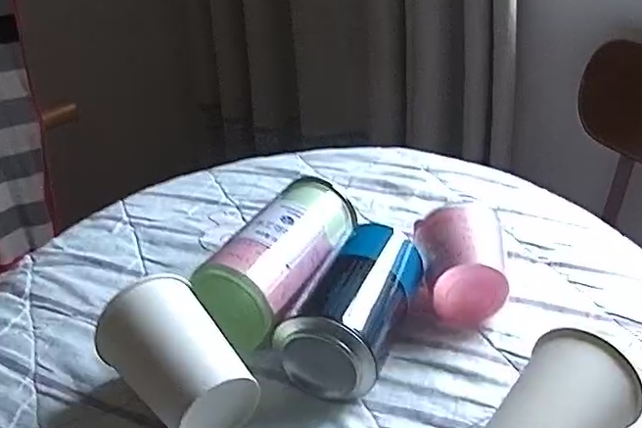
Question: If you crop this photo from the top edge downward, is the pink cup seen at (461,238) the last of the two to be cut away, compared with the white paper cup seen at (157,335)?
Answer: no

Question: Looking at this photo's reflection in a mirror, which side of the picture is the pink cup seen at (461,238) on, right or left?
Answer: left

Question: If I put my fingers on the right side of the white paper cup seen at (157,335), from the camera's view, are they between the white paper cup seen at (157,335) and the blue can seen at (336,335)?
Answer: yes

Question: Is the pink cup seen at (461,238) less or more of a hazard to an arm working on the left side of the view than to one on the right?
Answer: less

Question: If the photo were rotated 180 degrees, would the white paper cup seen at (157,335) be to the left or right of the blue can seen at (336,335)?
Answer: right

Question: In pixel coordinates with the origin at the top-left and y increasing downward, which has the larger y value: the white paper cup seen at (157,335) or the pink cup seen at (461,238)?
Answer: the white paper cup

